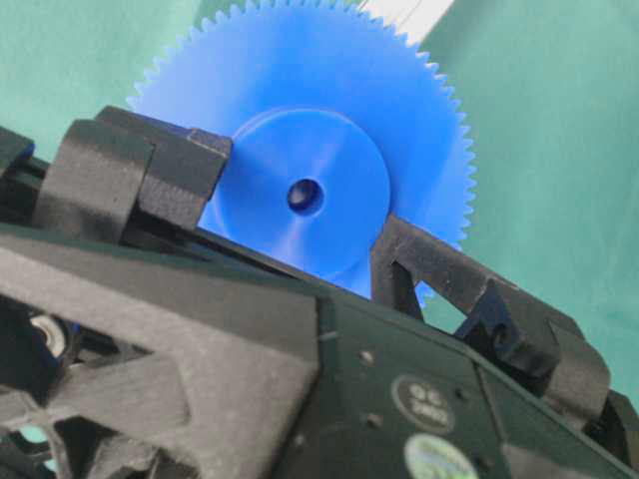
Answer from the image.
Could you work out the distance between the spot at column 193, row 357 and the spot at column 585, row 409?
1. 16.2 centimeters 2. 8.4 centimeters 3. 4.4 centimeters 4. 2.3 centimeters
2. 8.4 centimeters
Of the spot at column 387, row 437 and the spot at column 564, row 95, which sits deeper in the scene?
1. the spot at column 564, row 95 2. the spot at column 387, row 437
1. the spot at column 564, row 95
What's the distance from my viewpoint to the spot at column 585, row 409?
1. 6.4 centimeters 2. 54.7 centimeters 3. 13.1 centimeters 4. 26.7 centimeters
3. 13.1 centimeters
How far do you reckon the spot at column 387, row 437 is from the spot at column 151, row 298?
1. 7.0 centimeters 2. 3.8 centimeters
2. 3.8 centimeters
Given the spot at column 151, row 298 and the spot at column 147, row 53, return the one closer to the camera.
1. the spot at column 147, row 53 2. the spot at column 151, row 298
2. the spot at column 151, row 298
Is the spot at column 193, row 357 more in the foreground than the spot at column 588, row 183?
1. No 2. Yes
2. Yes
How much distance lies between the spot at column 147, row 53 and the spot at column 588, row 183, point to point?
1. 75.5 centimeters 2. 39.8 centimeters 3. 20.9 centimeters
3. 20.9 centimeters
